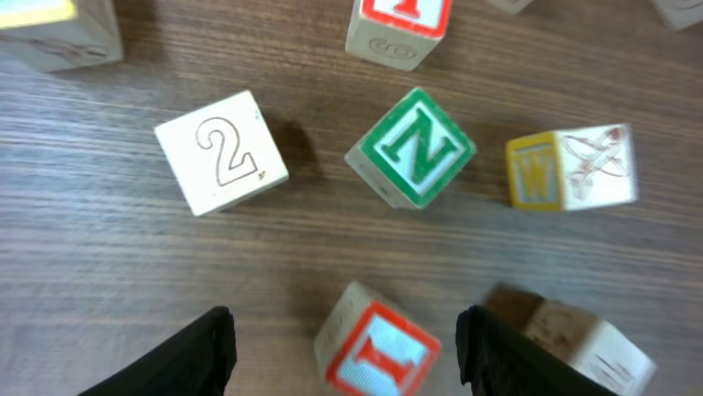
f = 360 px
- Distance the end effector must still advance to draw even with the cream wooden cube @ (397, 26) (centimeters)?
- 6.0 centimeters.
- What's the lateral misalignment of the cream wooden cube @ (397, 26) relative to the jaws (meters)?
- Right: 0.015 meters.
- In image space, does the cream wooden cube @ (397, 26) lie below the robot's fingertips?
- No.
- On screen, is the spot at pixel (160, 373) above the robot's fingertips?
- No.
